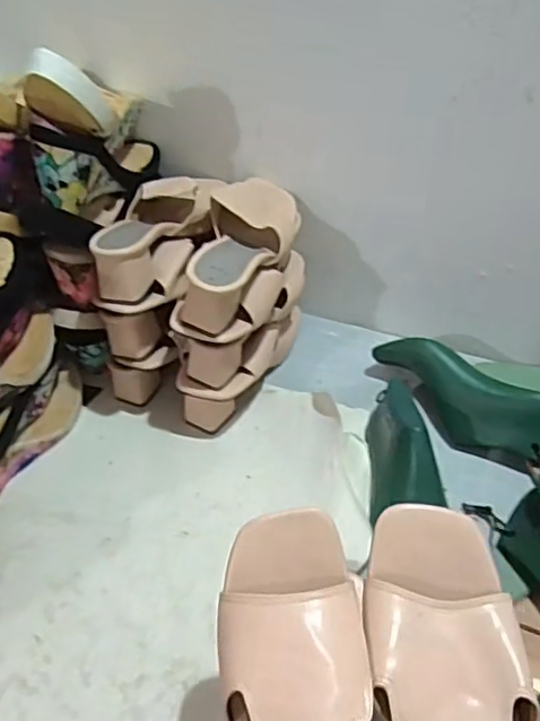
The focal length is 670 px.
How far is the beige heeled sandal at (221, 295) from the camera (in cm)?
71.2
